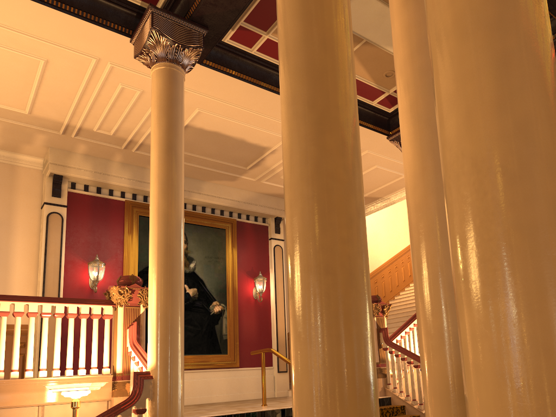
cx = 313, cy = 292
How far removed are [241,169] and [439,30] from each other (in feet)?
29.1

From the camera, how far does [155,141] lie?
5.00m

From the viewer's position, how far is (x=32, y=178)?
884 centimetres

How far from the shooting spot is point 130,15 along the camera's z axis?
5395mm

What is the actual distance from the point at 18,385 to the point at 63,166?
519cm

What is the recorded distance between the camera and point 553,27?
5.93 m

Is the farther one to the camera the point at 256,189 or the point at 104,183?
the point at 256,189

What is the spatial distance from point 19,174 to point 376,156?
680cm

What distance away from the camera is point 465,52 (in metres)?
1.33

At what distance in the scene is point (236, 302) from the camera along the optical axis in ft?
35.2

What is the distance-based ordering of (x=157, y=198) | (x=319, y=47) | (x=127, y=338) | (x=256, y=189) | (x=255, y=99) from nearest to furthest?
(x=319, y=47) → (x=157, y=198) → (x=127, y=338) → (x=255, y=99) → (x=256, y=189)

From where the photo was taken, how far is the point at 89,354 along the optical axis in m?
8.71

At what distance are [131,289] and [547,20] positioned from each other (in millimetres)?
5268

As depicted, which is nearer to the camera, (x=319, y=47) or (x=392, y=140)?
(x=319, y=47)

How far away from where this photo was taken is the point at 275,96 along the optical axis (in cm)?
744

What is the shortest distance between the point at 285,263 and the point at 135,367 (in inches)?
278

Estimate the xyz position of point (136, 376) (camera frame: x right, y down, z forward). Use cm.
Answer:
(-170, 80, 450)

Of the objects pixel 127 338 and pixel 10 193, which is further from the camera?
pixel 10 193

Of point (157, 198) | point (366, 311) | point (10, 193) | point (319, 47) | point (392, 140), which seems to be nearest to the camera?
point (366, 311)

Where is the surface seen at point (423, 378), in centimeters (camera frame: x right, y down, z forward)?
(56, 44, 242)

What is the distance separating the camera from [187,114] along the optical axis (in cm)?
779

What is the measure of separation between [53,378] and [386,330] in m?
5.11

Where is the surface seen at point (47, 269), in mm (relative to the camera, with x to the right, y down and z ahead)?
(-4779, -411, 8417)
